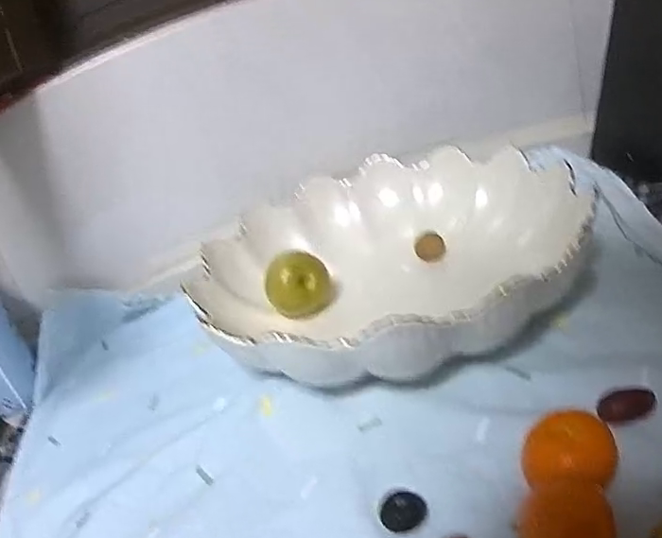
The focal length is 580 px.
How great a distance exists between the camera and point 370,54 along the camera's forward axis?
503 millimetres

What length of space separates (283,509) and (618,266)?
282 mm

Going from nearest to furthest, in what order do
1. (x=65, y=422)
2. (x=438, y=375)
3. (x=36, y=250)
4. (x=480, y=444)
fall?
(x=480, y=444)
(x=438, y=375)
(x=65, y=422)
(x=36, y=250)

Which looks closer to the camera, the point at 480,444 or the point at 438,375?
the point at 480,444

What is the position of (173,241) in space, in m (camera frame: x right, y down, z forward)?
(-0.145, -0.029, 0.523)

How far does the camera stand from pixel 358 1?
480 mm

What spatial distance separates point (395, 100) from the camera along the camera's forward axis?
52.5 centimetres

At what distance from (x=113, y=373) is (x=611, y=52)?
0.516m

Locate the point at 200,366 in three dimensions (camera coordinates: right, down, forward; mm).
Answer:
(-100, 69, 428)

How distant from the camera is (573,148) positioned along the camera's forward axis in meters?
0.564

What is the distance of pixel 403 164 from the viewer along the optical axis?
1.798ft

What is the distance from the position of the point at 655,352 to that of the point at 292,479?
0.217m

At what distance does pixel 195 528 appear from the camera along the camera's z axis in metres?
0.286

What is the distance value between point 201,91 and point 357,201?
170 mm

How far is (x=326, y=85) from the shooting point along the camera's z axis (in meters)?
0.505

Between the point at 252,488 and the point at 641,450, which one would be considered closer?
the point at 641,450

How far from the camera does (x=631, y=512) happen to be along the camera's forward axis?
210 mm
